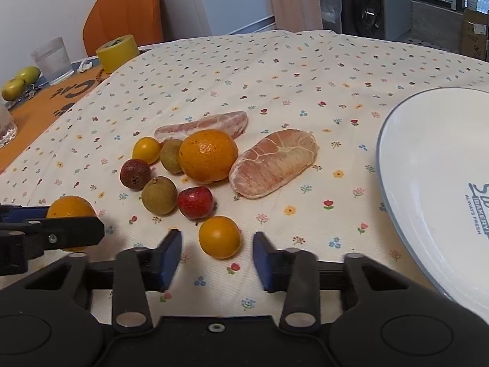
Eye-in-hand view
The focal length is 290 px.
Comparing the small orange fruit at pixel (207, 156) with the kiwi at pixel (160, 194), which is smaller in real life?
[A] the small orange fruit
[B] the kiwi
[B]
To get to the white plate at pixel (447, 145) in this view, which way must the yellow tape roll slide, left or right?
[A] left
[B] right
[B]
Looking at the frame, which way is the small orange fruit at pixel (207, 156) from the yellow tape roll, up or down?
[A] up
[B] down
[B]
In the camera view, which way is the white plate at pixel (447, 145) from the kiwi: left or right?
[A] left
[B] right
[B]
left or right: which way does the small orange fruit at pixel (207, 156) go to reach the yellow tape roll?
[A] left
[B] right
[A]
